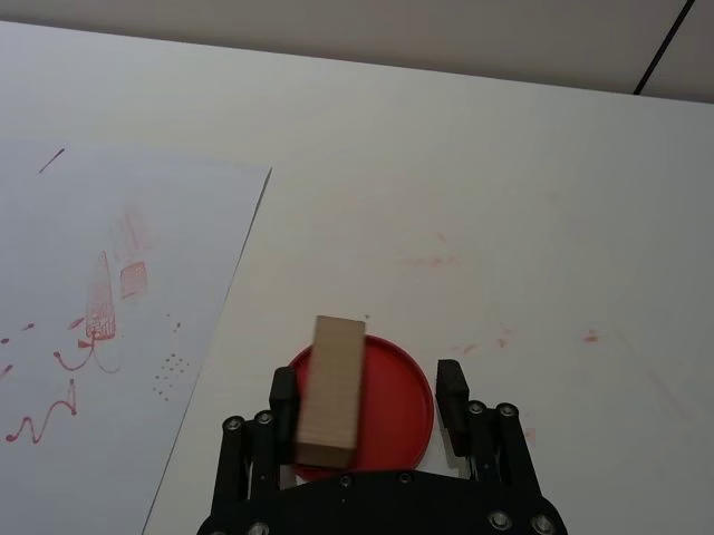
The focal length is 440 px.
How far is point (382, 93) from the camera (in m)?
0.289
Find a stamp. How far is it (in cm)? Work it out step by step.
Position in the image: (334, 389)
Edges: (323, 467), (341, 318)
Span in the image = √((341 − 323)² + (467 − 318)²) = 150 px
Real span ≈ 5.7 cm
Distance from the camera = focal length × real span ÷ span in the image = 440 × 5.7 ÷ 150 = 16.7 cm
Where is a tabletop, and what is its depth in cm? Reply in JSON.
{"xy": [512, 269], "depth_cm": 22.5}
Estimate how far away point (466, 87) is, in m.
0.294
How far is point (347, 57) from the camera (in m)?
0.363
